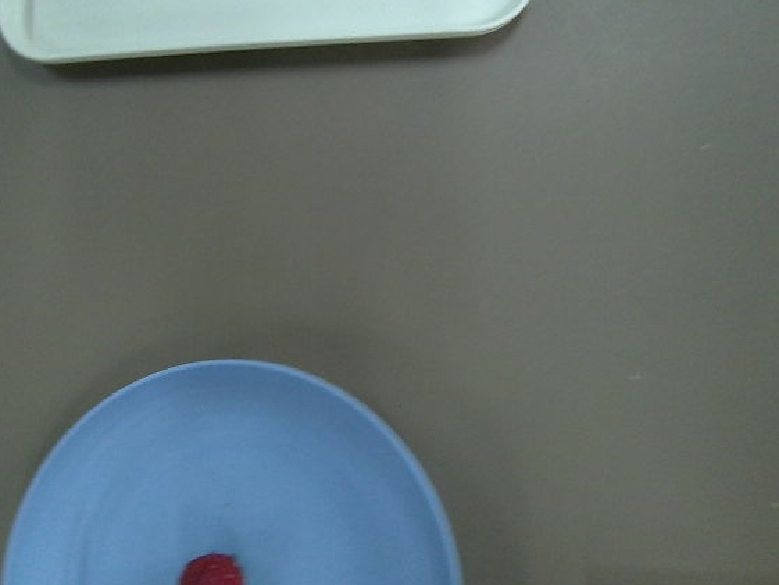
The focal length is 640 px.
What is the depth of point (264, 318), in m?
0.342
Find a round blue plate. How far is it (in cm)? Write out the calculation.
Location: (238, 467)
Edges: (36, 475), (426, 475)
Span in the image = 426 − 36 = 390 px
Actual span ≈ 18.7 cm
Depth = focal length × actual span / span in the image = 640 × 18.7 / 390 = 30.7 cm
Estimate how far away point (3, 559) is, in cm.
34.3
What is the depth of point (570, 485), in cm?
31.1
